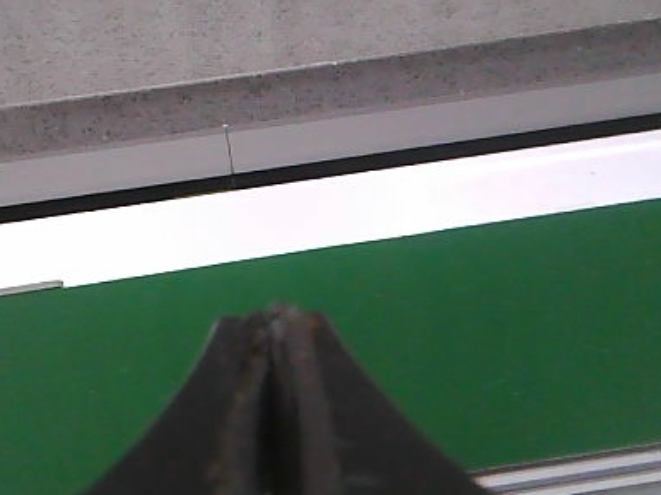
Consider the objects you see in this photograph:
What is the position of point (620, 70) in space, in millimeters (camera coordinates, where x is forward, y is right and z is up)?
(610, 206, 127)

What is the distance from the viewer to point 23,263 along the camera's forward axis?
0.564 metres

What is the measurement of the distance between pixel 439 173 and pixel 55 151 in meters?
0.277

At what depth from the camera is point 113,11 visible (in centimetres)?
66.0

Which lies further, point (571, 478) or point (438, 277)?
point (438, 277)

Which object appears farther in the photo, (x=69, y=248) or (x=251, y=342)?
(x=69, y=248)

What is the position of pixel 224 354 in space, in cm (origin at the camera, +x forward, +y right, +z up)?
(10.3, -1.3, -1.3)

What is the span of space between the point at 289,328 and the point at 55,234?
0.514m

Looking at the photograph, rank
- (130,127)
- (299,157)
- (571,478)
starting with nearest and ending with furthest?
(571,478) < (130,127) < (299,157)

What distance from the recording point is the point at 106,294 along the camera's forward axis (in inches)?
17.05

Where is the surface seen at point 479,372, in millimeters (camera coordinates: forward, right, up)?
(381, 65, -54)

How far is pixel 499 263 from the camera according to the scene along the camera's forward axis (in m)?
0.436

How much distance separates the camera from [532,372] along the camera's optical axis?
379mm

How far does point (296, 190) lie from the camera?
2.016 feet

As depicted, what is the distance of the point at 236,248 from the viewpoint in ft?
1.854

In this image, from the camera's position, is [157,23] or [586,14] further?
[157,23]

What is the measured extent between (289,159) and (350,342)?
0.809 feet

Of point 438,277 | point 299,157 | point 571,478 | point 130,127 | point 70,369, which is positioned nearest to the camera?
point 571,478

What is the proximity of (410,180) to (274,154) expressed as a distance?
0.333ft

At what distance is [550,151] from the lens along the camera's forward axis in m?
0.633

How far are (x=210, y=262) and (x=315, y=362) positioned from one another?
0.461 meters

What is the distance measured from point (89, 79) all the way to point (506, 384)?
35.6 centimetres

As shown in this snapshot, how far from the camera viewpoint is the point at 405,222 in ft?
1.891
